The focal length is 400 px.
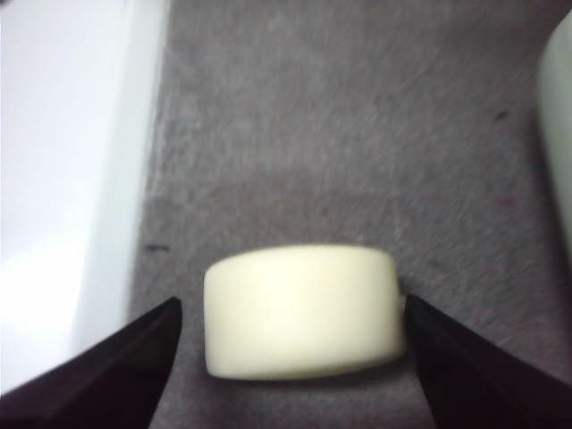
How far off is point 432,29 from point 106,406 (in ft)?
0.655

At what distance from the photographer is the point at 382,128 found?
0.175 m

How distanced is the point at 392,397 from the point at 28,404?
109 mm

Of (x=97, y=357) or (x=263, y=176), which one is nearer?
(x=97, y=357)

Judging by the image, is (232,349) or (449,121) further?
(449,121)

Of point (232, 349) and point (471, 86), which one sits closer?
point (232, 349)

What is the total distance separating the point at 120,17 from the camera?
7.53 inches

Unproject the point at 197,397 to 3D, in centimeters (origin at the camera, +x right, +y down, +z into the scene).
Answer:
(-3.2, 6.2, 13.6)

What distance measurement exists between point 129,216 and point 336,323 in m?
0.094

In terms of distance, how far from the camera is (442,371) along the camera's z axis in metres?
0.097

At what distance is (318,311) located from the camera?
0.108 m

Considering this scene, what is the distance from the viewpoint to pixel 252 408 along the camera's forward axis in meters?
0.135

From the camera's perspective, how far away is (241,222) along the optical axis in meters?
0.158

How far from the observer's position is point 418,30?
0.639 ft

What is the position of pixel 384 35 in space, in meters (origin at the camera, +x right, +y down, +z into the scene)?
(0.044, -0.085, 0.193)

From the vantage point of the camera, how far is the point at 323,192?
0.535ft

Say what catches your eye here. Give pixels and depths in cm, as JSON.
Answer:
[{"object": "dark table", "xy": [357, 134], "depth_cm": 17.3}, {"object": "smooth block bun", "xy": [303, 308], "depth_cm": 10.8}]

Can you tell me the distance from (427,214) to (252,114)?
0.277 ft
